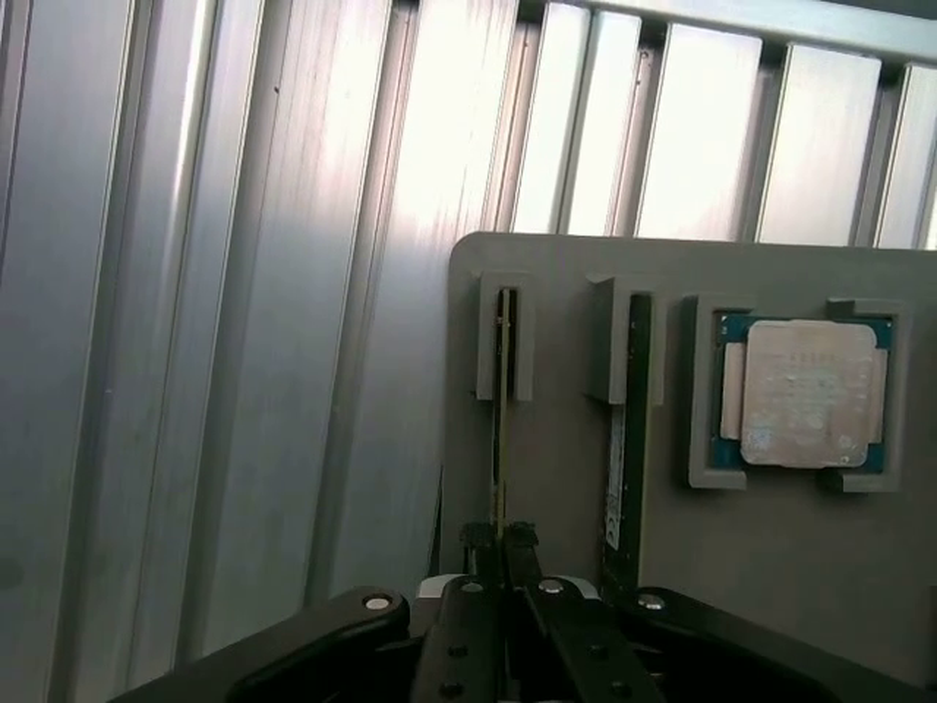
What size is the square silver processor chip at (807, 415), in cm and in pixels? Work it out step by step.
Real span ≈ 4.3 cm
Opposite edges: (805, 468), (811, 321)
Apparent span = √((811 - 805)² + (468 - 321)²) = 147 px
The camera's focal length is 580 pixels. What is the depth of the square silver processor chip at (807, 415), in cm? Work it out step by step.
Depth = focal length × real span / apparent span = 580 × 4.3 / 147 = 17.0 cm
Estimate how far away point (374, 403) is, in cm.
18.7
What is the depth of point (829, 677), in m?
0.078
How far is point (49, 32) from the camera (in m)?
0.182
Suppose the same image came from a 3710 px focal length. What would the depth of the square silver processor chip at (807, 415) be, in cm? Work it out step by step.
Depth = focal length × real span / apparent span = 3710 × 4.3 / 147 = 108.5 cm
